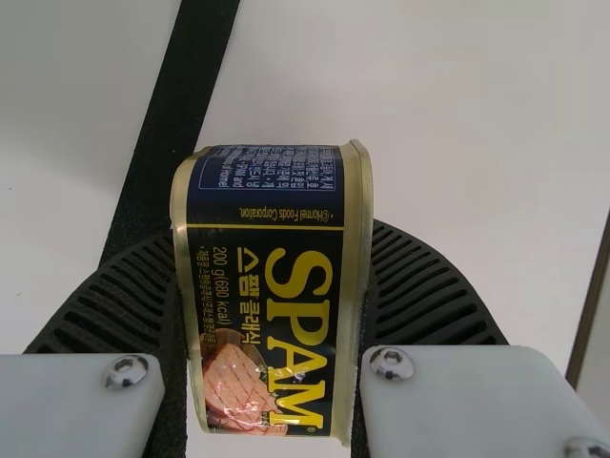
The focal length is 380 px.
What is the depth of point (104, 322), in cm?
7.8
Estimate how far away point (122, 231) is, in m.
0.16
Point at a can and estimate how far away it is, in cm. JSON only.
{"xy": [272, 221], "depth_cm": 8.7}
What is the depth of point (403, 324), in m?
0.08
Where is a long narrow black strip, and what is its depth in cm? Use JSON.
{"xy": [178, 104], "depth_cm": 16.8}
